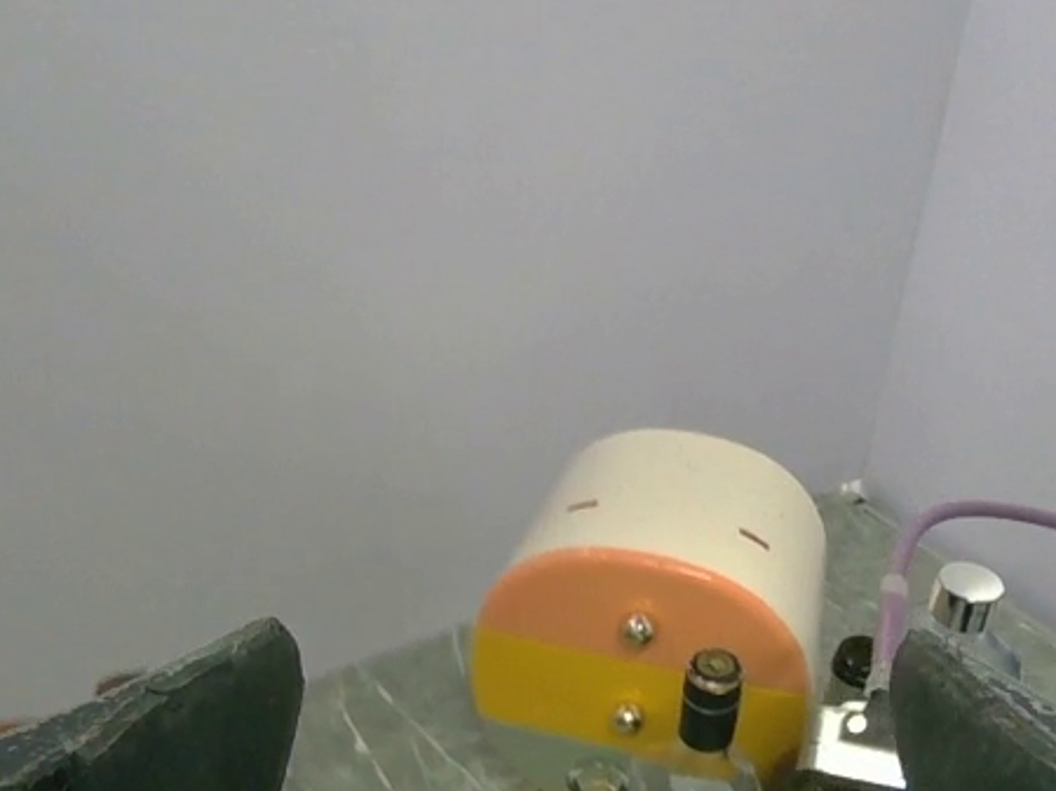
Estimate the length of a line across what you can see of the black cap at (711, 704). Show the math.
Actual span ≈ 5.4 cm
Endpoints: (706, 752), (717, 649)
Span in the image = √((717 − 706)² + (752 − 649)²) = 104 px
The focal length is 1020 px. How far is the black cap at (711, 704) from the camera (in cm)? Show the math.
Depth = focal length × actual span ÷ span in the image = 1020 × 5.4 ÷ 104 = 53.0 cm
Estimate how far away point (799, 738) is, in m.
0.65
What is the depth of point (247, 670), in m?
0.13
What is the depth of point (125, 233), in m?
0.62
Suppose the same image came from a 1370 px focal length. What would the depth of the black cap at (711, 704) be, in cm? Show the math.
Depth = focal length × actual span ÷ span in the image = 1370 × 5.4 ÷ 104 = 71.1 cm
